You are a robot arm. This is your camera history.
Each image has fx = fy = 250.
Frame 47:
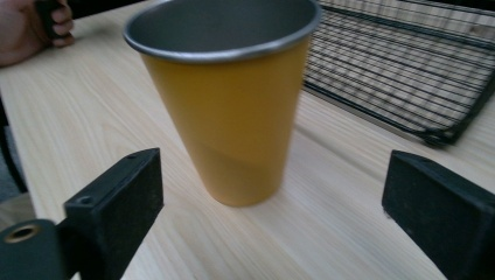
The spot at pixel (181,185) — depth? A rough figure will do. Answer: The depth of the spot at pixel (181,185) is 183mm.
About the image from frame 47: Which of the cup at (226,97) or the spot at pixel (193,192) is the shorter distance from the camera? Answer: Comparing the cup at (226,97) and the spot at pixel (193,192), the smaller distance from the camera belongs to the cup at (226,97).
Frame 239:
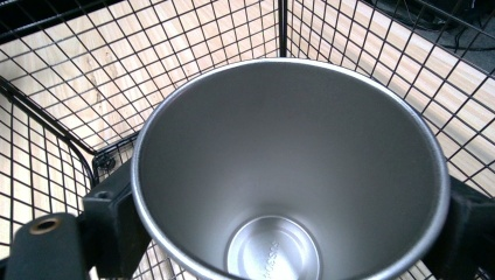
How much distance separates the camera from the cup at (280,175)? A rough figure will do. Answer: From the viewpoint of this photo, the cup at (280,175) is 117mm away.
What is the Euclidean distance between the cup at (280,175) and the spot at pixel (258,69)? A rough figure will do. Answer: The 3D distance between the cup at (280,175) and the spot at pixel (258,69) comes to 51mm.
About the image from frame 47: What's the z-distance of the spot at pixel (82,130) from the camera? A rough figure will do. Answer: The camera's distance to the spot at pixel (82,130) comes out to 237mm.
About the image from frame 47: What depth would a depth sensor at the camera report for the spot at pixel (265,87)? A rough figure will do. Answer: The z-distance from the camera to the spot at pixel (265,87) is 97mm.
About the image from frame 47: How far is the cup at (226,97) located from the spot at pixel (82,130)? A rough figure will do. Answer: The actual distance between the cup at (226,97) and the spot at pixel (82,130) is close to 203mm.
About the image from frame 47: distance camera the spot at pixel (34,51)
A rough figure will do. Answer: The spot at pixel (34,51) is at a depth of 363mm.
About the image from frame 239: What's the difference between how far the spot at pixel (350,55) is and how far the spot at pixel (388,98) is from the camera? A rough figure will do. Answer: Along the optical axis, the spot at pixel (350,55) is offset behind the spot at pixel (388,98) by 185mm.
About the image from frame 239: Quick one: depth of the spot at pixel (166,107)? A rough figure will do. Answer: From where the picture was taken, the spot at pixel (166,107) is about 80mm away.
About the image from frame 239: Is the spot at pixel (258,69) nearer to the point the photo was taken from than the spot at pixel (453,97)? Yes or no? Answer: yes
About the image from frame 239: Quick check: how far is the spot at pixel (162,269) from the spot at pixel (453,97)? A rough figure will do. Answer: The real-world distance between the spot at pixel (162,269) and the spot at pixel (453,97) is approximately 272mm.
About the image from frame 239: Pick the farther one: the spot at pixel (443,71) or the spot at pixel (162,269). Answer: Between the spot at pixel (443,71) and the spot at pixel (162,269), the one lying at greater depth is the spot at pixel (443,71).
